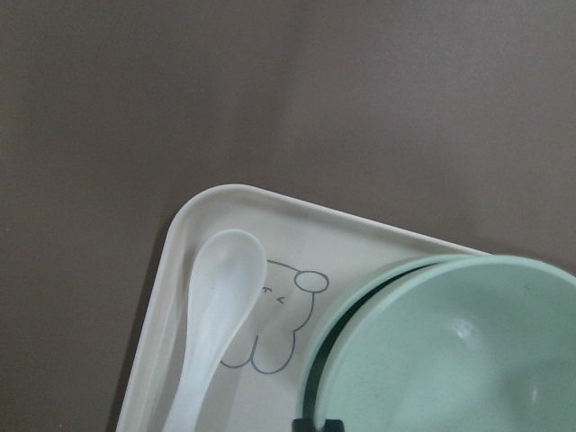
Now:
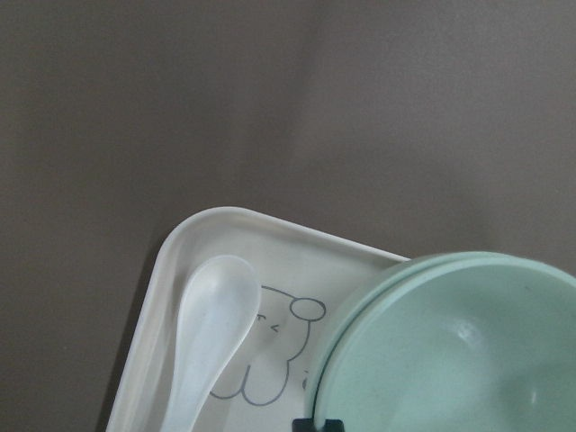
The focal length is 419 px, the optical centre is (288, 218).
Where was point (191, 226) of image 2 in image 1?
[199, 203]
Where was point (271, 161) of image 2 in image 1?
[274, 140]
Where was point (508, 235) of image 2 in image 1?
[504, 208]
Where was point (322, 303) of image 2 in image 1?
[325, 276]
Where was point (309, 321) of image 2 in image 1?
[313, 293]
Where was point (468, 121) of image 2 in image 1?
[465, 97]
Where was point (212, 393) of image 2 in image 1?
[223, 363]
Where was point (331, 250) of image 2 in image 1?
[333, 225]
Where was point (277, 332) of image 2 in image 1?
[283, 304]
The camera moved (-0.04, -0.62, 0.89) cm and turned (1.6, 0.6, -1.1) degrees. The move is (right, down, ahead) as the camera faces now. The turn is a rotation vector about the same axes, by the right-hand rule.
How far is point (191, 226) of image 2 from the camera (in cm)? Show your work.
Match in image 1: (199, 203)
Lens distortion: small
Without the rotation = (199, 203) rotated by (-1.6, -0.6, 1.1) degrees = (195, 213)
Parallax in y = 213 - 226 = -13 px
Pixels from centre = 213 - 218 = -5 px
Depth = (focal length × move down - pixels from centre × move ahead) / parallax = (419 × (-0.62) - (-5) × 0.89) / (-13) = (-259.78 - (-4.45)) / (-13) = -255.33 / (-13) = 19.6 cm
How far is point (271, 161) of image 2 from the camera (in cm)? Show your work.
Match in image 1: (274, 140)
Lens distortion: small
Without the rotation = (274, 140) rotated by (-1.6, -0.6, 1.1) degrees = (271, 152)
Parallax in y = 152 - 161 = -9 px, too small to triangulate
Depth ≈ 21.1 cm
